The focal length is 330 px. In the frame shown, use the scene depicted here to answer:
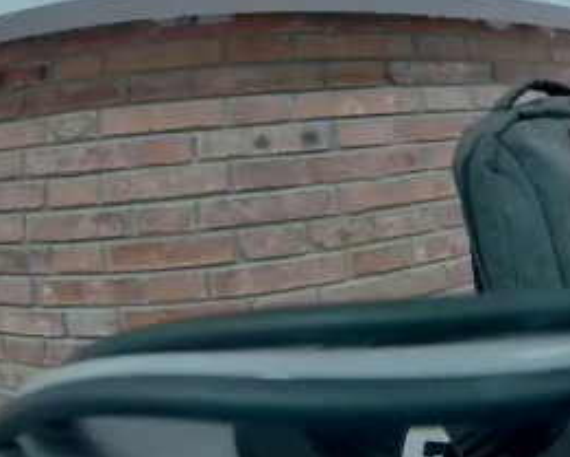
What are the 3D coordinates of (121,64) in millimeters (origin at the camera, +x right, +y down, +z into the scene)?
(-318, -275, 573)

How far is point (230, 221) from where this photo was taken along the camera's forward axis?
1.939 ft

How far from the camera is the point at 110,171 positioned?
59.5 centimetres

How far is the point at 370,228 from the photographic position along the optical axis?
0.577 metres

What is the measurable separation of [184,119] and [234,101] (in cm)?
9.2

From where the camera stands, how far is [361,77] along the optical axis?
1.806ft

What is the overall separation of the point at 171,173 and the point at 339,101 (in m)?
0.318

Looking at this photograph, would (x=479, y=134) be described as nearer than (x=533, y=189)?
No

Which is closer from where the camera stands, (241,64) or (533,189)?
(533,189)

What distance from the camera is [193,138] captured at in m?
0.581

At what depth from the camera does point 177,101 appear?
57.5 cm

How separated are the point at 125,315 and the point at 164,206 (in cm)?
20.7

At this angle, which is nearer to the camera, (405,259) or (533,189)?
(533,189)

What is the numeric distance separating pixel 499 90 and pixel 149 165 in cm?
69.3

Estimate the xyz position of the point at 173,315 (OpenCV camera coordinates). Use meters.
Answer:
(-0.195, 0.152, 0.613)

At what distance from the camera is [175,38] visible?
0.563 metres

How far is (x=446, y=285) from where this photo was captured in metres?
0.580

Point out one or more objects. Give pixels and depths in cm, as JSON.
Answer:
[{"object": "backpack", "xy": [553, 191], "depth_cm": 22.0}]
